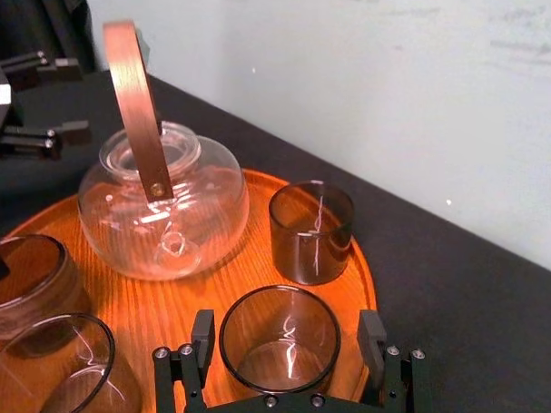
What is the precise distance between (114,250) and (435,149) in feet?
0.974

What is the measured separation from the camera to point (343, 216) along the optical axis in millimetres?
286

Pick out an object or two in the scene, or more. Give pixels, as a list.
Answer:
- glass (274, 354)

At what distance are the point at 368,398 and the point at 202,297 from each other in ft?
0.459

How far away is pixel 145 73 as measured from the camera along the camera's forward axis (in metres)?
0.212

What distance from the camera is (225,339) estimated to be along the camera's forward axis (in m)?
0.196

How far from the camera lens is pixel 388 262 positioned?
1.020 ft

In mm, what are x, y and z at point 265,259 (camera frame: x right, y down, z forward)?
(-9, 46, 313)

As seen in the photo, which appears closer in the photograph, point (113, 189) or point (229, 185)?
point (113, 189)

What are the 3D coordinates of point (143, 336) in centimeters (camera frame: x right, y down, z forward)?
(-9.6, 9.5, 25.7)

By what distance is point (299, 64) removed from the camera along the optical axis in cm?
42.4

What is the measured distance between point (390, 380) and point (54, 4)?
970 mm

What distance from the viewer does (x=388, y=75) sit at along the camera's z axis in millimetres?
344

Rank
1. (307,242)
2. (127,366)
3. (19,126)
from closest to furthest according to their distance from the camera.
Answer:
(127,366) < (307,242) < (19,126)

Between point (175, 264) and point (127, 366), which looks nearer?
point (127, 366)

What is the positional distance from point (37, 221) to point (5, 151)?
99 millimetres

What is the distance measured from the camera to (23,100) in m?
0.646

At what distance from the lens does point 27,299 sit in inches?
8.47
